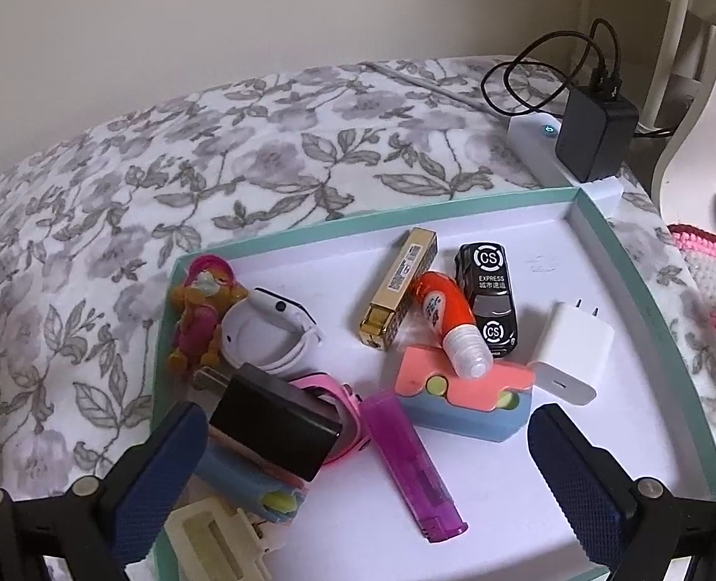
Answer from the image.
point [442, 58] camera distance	45.3 cm
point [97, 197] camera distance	34.8 cm
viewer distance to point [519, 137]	29.2 cm
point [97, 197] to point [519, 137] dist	43.0 cm
